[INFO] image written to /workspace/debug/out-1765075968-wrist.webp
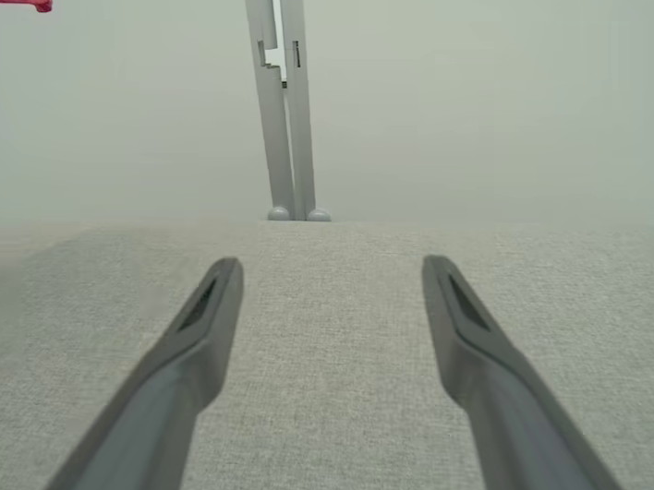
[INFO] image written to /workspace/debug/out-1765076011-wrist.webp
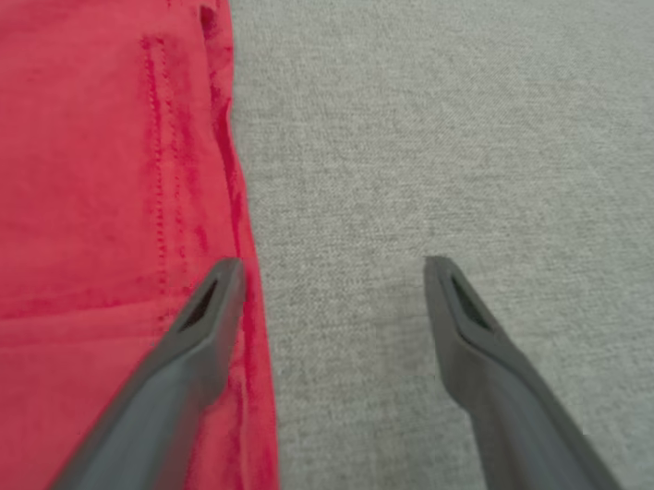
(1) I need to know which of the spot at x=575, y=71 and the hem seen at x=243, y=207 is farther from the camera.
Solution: the spot at x=575, y=71
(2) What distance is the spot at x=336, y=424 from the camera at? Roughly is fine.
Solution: roughly 0.09 m
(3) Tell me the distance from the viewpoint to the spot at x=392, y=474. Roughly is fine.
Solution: roughly 0.09 m
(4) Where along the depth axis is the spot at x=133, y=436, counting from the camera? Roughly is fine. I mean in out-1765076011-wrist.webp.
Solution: roughly 0.06 m
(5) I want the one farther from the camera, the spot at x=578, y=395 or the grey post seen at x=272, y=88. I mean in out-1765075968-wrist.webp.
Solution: the grey post seen at x=272, y=88
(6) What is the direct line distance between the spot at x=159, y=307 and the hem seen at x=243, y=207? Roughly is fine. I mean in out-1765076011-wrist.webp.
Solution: roughly 0.03 m
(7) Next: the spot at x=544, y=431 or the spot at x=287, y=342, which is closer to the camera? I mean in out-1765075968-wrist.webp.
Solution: the spot at x=544, y=431
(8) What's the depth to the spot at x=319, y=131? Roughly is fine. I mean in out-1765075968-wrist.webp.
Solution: roughly 0.70 m
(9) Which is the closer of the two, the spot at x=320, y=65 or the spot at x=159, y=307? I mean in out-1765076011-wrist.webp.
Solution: the spot at x=159, y=307
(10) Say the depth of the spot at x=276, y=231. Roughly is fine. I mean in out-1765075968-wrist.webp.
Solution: roughly 0.43 m
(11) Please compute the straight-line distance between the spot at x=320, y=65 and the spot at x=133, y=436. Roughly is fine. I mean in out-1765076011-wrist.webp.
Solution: roughly 0.14 m
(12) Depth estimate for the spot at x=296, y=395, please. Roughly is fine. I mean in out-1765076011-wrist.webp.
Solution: roughly 0.09 m
